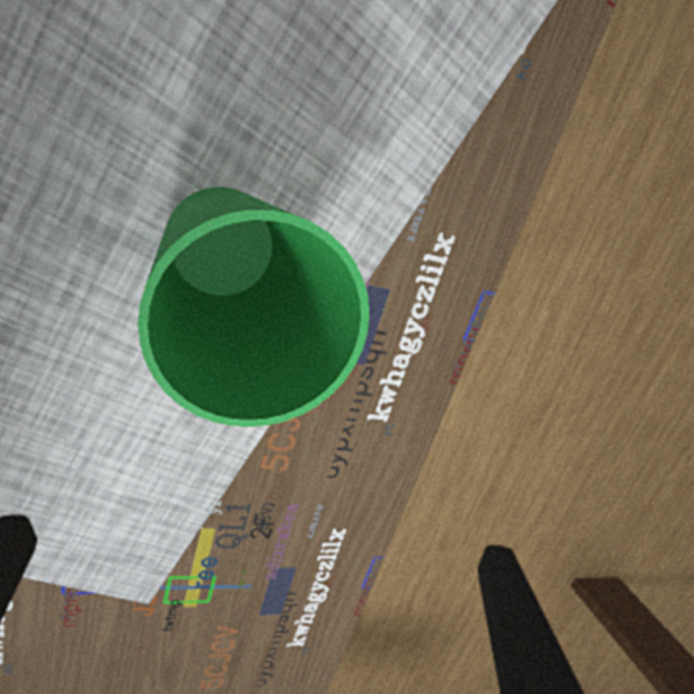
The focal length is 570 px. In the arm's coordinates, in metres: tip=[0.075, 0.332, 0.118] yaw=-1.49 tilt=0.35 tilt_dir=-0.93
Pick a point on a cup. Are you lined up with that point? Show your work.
Cup: pixel (250, 311)
Where the gripper would land: (193, 279)
Error right in the image ≈ 0.024 m
Error up in the image ≈ -0.009 m
Image right, in the arm's axes = (cos(yaw), sin(yaw)) = (cos(-1.49), sin(-1.49)) = (0.081, -0.997)
Image up, in the arm's axes = (-sin(yaw), cos(yaw)) = (0.997, 0.081)
Move = error right * image right + error up * image up = 0.024 * (0.081, -0.997) + (-0.009) * (0.997, 0.081) = (-0.007, -0.025) m
Target = tip + move = (0.075, 0.332) + (-0.007, -0.025) = (0.068, 0.307) m
Length of the move = sqrt((-0.007)^2 + (-0.025)^2) = 0.026 m
Lined up (within 0.02 m)? 0.026 >= 0.02, so no
